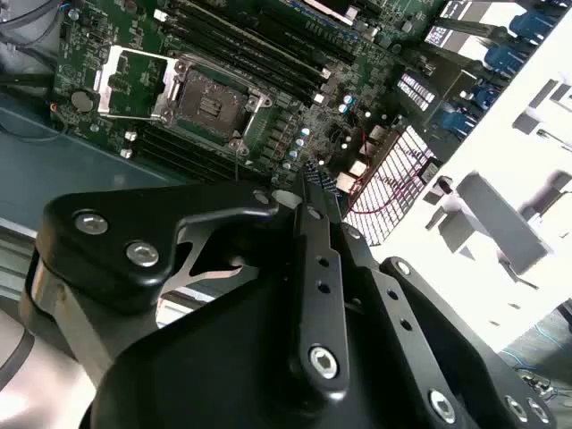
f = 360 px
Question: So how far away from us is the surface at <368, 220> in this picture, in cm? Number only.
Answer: 28.4

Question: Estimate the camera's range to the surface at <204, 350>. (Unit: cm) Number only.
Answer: 6.3

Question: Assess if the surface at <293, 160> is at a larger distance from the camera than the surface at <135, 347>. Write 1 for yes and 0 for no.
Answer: 1

